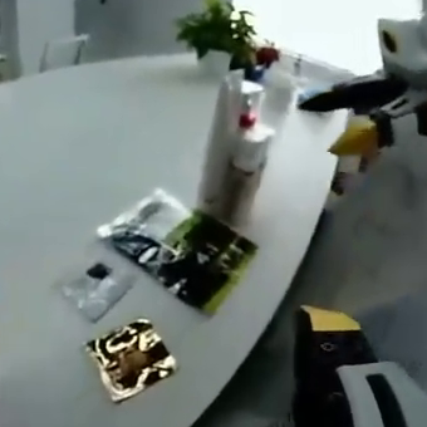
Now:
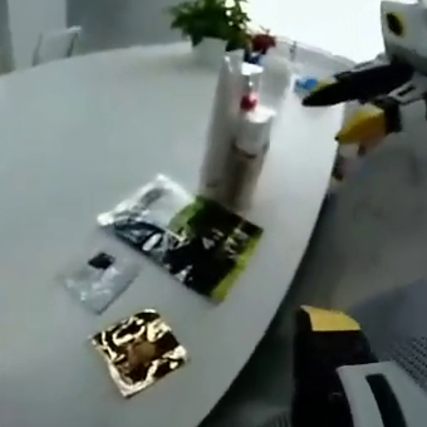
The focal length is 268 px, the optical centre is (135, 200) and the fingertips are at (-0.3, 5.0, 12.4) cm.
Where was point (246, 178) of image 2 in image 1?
[243, 195]
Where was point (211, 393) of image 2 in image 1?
[199, 401]
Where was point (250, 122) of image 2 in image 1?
[248, 141]
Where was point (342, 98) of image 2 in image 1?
[335, 106]
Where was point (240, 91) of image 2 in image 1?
[239, 109]
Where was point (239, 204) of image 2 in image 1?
[235, 220]
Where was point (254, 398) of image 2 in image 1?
[241, 408]
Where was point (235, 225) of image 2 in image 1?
[230, 241]
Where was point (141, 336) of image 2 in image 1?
[133, 345]
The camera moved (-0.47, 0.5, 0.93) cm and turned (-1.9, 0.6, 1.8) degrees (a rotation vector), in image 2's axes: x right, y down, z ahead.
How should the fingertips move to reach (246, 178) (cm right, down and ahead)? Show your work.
Match in image 1: (243, 195)
Lens distortion: small
Corrected for the turn = (243, 195) rotated by (1.9, -0.6, -1.8) degrees = (240, 183)
Parallax in x = 240 - 246 = -6 px, too small to triangulate
Depth ≈ 28.7 cm
Right of the camera ≈ 12.7 cm
Down from the camera ≈ -2.5 cm
Offset = (right, down, depth) - fingertips = (12.7, -2.5, 28.7) - (-0.3, 5.0, 12.4) = (13.0, -7.5, 16.3) cm
Between the fingers? no
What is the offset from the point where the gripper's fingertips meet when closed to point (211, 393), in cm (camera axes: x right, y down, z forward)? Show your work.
Match in image 1: (199, 401)
Lens distortion: too large to triangulate
Depth ≈ 16.1 cm
Right of the camera ≈ 5.9 cm
Down from the camera ≈ 15.0 cm
Offset = (right, down, depth) - fingertips = (5.9, 15.0, 16.1) - (-0.3, 5.0, 12.4) = (6.2, 10.0, 3.7) cm
Between the fingers? no
